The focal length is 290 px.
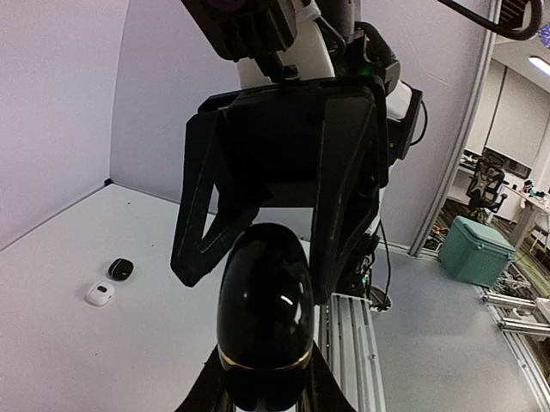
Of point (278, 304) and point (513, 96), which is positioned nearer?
point (278, 304)

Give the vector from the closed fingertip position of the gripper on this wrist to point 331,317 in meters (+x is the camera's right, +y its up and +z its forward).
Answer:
(0.131, -0.184, 0.463)

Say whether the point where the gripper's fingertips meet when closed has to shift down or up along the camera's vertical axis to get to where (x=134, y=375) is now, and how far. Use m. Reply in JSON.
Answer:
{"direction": "down", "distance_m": 0.206}

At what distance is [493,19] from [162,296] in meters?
1.078

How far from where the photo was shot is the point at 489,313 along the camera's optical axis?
62.7cm

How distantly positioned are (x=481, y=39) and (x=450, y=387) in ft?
2.888

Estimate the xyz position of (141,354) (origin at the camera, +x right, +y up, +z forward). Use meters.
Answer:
(-0.198, -0.241, 0.389)

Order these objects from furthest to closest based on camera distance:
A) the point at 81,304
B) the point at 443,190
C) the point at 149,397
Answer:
the point at 443,190
the point at 81,304
the point at 149,397

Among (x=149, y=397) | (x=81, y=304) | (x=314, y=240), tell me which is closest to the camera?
(x=314, y=240)

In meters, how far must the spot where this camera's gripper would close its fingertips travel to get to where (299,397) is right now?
0.032

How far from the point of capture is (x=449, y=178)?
2.467 ft

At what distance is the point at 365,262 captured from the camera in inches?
27.94

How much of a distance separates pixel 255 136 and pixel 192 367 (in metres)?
0.396

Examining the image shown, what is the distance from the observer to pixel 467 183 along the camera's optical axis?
3774mm

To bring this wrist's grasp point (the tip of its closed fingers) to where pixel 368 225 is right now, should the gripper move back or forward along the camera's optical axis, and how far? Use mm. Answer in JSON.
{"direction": "forward", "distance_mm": 43}

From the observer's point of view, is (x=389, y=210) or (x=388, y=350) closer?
(x=388, y=350)

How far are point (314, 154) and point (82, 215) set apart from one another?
0.748 m

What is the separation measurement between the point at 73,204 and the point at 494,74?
5226 mm

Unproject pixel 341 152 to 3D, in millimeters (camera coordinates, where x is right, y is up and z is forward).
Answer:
(28, 18, 105)

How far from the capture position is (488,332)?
556mm

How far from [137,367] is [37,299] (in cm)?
23.9

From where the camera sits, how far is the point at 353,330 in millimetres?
529

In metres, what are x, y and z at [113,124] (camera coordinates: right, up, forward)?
(-0.495, 0.249, 0.837)

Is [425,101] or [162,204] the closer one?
[425,101]

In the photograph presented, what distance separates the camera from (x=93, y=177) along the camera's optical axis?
2.684 feet

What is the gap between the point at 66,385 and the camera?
0.954 ft

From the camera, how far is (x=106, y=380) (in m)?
0.325
